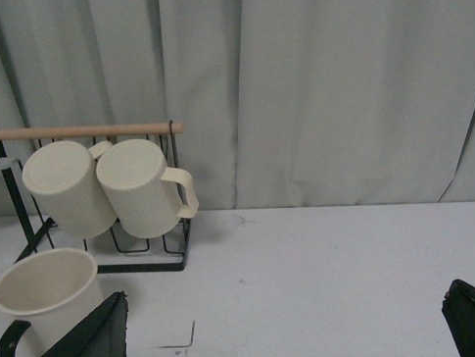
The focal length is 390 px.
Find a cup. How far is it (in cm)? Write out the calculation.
Position in the image: (134, 175)
Edges: (125, 141), (171, 228)
Size in the image = √((171 - 125)² + (228 - 141)²) = 98 px
True size ≈ 11.5 cm
Depth = focal length · true size / size in the image = 390 · 11.5 / 98 = 45.8 cm
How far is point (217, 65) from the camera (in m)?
0.495
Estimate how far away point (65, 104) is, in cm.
50.3
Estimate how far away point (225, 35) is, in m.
0.477
